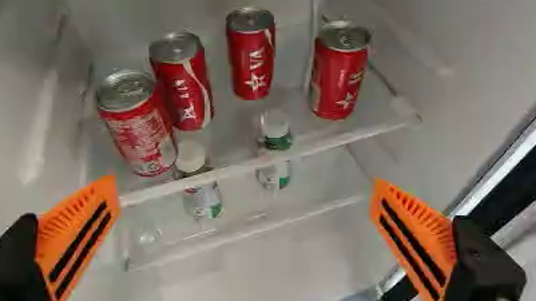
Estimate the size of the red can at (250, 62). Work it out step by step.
Real span ≈ 10.9 cm
Edges: (250, 7), (250, 98)
Span in pixels = 98 − 7 = 91 px
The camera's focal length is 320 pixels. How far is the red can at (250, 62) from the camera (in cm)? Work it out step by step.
Distance from the camera = focal length × real span / span in pixels = 320 × 10.9 / 91 = 38.3 cm
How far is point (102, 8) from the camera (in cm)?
45.6
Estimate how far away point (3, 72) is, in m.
0.247
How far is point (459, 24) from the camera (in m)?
0.295
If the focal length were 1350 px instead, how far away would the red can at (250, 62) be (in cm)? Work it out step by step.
Distance from the camera = focal length × real span / span in pixels = 1350 × 10.9 / 91 = 161.7 cm
